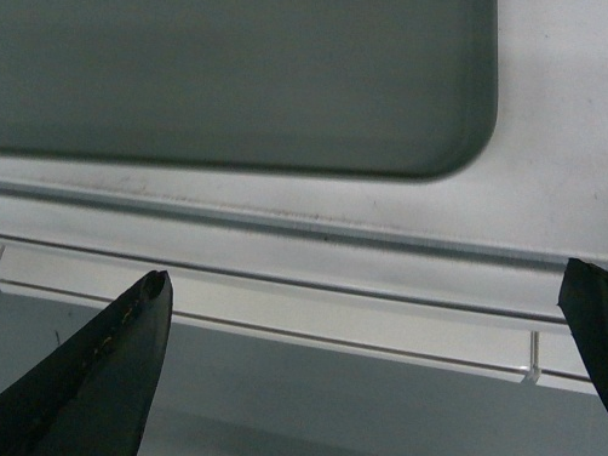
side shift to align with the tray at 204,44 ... 6.8 cm to the left
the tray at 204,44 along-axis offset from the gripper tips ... 15.5 cm
